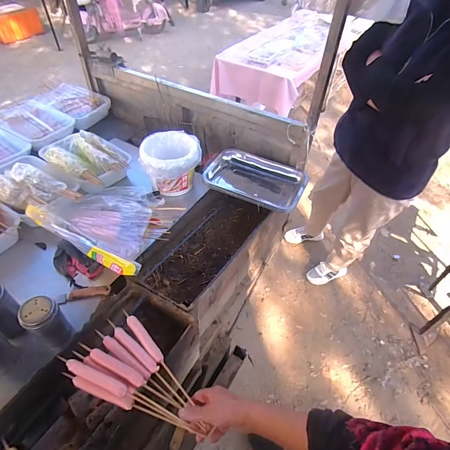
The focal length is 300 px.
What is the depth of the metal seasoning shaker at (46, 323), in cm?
62.0
